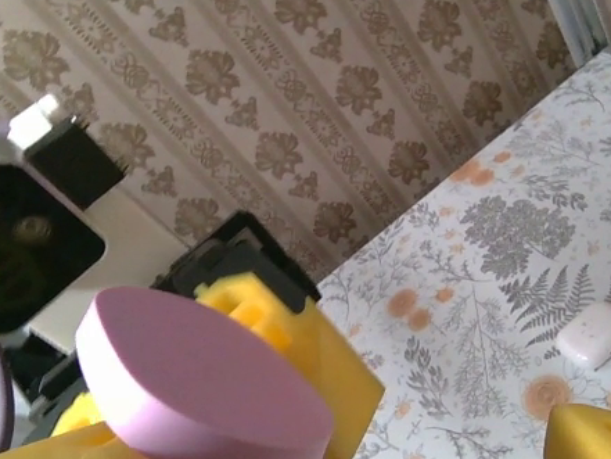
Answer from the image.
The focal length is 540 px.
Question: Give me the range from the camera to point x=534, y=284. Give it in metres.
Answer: 0.521

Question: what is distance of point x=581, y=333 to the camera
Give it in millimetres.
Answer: 430

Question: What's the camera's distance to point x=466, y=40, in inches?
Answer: 29.2

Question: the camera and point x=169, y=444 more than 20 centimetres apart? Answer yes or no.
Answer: No

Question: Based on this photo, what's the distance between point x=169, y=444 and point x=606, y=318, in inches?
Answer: 17.6

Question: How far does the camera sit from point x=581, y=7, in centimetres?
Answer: 73.2

